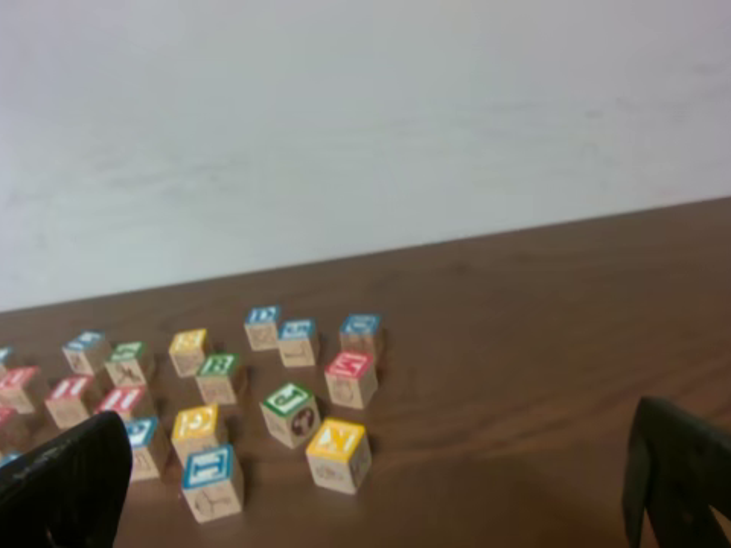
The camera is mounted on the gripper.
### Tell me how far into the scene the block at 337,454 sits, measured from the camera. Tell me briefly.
The block at 337,454 sits 30.3 cm from the camera.

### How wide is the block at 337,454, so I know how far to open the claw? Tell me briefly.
A grasp on the block at 337,454 requires a jaw opening of about 4.2 cm.

